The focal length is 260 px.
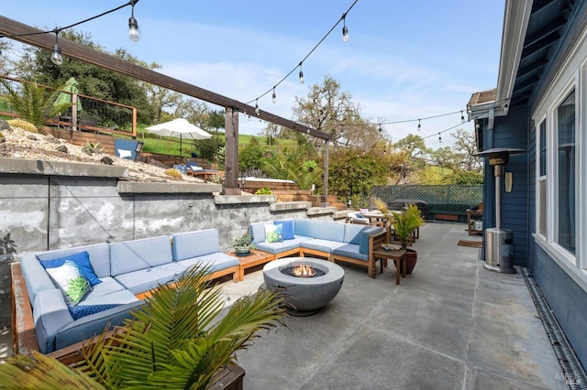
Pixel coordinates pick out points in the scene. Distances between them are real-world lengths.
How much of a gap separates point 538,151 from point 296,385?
16.0ft

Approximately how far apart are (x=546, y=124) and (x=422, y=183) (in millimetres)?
13811

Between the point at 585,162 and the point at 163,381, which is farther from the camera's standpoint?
the point at 585,162

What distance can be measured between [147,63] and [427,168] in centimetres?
2212

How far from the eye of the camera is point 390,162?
14.7 m

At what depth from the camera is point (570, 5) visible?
2.67 m

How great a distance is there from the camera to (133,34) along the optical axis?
2.58m

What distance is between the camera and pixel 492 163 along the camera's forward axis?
483cm

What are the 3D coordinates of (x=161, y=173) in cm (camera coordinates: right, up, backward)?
(-293, 48, -585)

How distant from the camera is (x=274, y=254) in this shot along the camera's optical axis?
4.91 meters

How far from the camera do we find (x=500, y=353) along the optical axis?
2.47 meters

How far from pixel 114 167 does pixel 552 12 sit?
5471 mm

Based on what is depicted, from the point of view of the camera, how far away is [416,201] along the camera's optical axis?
37.9 ft

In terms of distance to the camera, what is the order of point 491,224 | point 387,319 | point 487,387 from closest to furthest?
point 487,387 < point 387,319 < point 491,224

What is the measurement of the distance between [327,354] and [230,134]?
418 cm

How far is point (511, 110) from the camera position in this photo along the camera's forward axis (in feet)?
16.8

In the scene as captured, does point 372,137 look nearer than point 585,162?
No

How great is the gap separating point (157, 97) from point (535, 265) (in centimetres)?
2171

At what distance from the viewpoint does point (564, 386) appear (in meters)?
2.07

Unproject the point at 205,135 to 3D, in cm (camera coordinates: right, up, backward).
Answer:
(-270, 185, -807)

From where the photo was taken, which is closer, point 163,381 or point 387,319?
point 163,381

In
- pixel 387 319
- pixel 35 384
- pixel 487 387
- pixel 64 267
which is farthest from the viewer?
pixel 387 319

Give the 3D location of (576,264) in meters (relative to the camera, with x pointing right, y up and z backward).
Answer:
(2.51, -0.61, -2.33)
